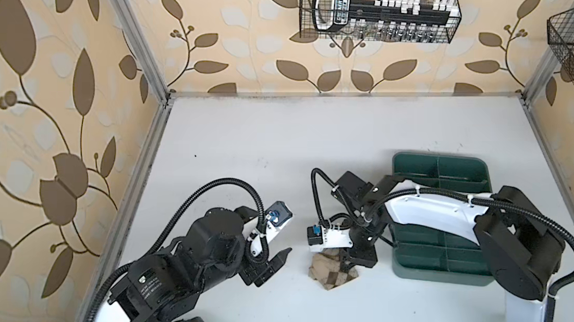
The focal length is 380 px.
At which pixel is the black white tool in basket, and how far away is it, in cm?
(391, 14), 84.0 cm
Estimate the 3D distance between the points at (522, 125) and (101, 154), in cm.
116.4
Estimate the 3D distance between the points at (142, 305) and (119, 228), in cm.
61.5
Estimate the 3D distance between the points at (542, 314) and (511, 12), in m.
0.78
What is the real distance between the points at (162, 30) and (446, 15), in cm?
76.8
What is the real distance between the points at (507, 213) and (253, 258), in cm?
38.3
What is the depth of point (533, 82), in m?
1.20
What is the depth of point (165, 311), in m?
0.46
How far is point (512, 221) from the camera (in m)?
0.55
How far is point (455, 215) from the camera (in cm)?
55.2
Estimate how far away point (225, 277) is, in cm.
55.9
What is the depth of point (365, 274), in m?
0.86
